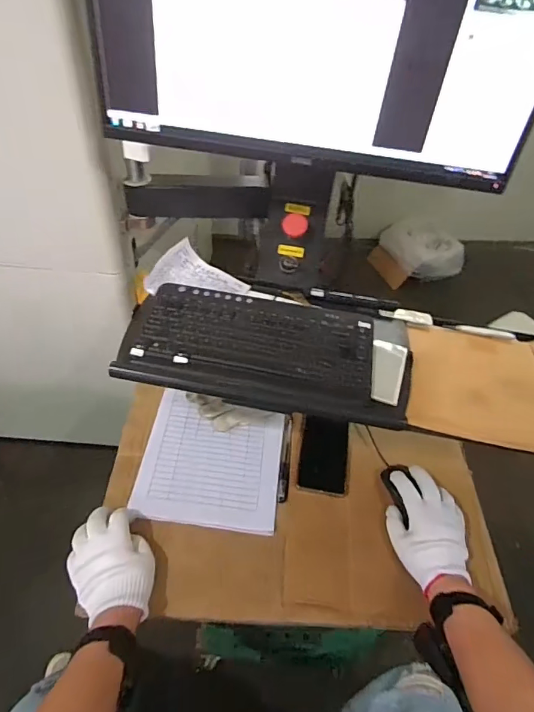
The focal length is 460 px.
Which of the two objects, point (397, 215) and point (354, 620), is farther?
point (397, 215)

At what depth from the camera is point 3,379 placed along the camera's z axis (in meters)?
1.266

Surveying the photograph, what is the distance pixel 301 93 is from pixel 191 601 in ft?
2.185

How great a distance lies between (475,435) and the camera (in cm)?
59.6

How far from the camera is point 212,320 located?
63.1 centimetres

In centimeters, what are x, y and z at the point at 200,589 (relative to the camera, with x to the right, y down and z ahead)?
(-8.7, 30.6, 60.4)

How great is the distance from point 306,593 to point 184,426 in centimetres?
31.1

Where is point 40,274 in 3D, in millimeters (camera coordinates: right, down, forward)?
(-608, -217, 1234)

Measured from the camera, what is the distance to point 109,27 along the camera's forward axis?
544 mm

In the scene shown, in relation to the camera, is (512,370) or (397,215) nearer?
(512,370)

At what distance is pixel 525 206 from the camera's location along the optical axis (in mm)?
2488

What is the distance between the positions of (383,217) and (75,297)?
138.0 centimetres

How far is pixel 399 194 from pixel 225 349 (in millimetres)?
1694

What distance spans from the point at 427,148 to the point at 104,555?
66.6cm

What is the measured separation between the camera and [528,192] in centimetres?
246.6

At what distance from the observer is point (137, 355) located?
1.956 ft

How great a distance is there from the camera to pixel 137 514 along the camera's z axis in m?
0.657

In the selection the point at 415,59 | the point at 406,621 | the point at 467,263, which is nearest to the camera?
the point at 415,59

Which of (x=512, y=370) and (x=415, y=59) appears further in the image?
(x=512, y=370)

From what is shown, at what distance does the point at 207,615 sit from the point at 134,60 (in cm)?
70.1

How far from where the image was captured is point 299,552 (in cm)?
63.8

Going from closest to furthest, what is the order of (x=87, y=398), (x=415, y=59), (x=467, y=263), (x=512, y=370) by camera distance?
(x=415, y=59) → (x=512, y=370) → (x=87, y=398) → (x=467, y=263)

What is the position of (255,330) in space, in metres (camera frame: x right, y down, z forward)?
(-0.015, -0.035, 0.626)
